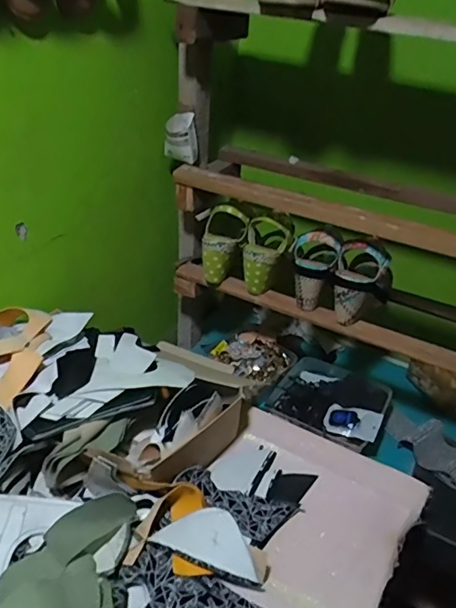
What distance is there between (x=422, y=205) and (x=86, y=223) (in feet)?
1.917

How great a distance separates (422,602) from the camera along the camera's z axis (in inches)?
44.22

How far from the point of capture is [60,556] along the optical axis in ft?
1.816

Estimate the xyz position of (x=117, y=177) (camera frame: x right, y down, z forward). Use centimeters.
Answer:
(-20.0, -23.0, 93.7)

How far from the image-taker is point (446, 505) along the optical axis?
33.87 inches

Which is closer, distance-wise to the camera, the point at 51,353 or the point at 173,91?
the point at 51,353

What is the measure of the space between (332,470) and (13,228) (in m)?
0.580

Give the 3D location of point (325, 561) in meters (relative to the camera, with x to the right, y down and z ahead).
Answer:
(0.123, 0.327, 0.645)

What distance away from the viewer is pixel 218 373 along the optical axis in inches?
37.26

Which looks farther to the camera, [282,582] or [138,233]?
[138,233]

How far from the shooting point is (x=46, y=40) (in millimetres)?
690

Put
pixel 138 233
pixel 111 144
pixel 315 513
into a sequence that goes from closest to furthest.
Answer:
1. pixel 315 513
2. pixel 111 144
3. pixel 138 233

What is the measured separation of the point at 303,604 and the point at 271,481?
165mm

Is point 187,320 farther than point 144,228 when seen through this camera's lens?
Yes

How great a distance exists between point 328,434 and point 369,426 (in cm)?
7.8

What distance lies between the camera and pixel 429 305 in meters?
0.988

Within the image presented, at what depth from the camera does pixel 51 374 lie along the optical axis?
0.667 metres

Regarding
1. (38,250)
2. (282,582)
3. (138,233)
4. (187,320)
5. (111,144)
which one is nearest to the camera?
(282,582)

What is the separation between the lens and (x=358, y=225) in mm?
810

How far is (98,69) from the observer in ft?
2.597

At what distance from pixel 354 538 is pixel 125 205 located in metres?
0.696

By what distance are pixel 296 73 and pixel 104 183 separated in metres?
0.557

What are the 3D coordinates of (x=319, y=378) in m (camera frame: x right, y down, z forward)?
(0.190, 0.156, 1.066)
